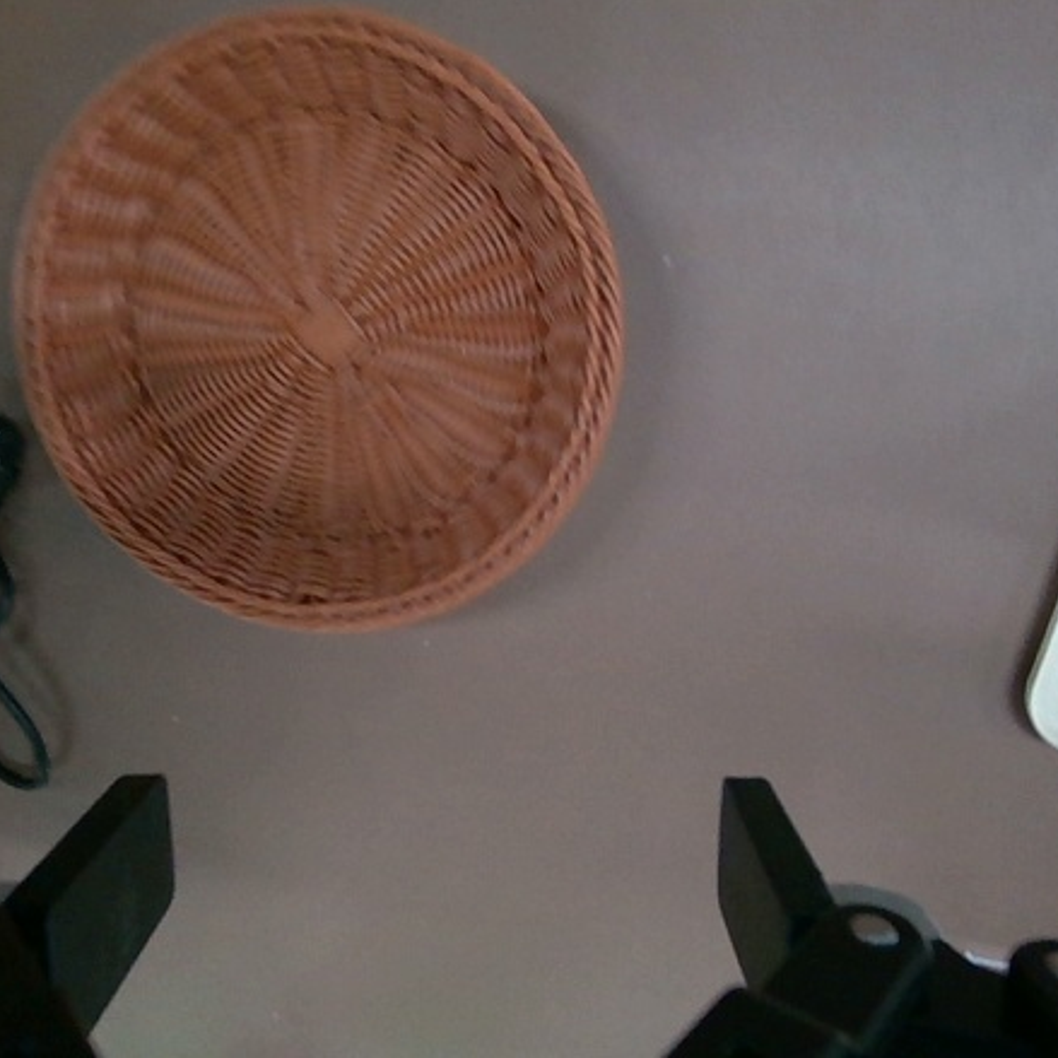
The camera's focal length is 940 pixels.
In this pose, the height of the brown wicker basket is 60 millimeters.
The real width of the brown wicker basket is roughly 291 millimeters.
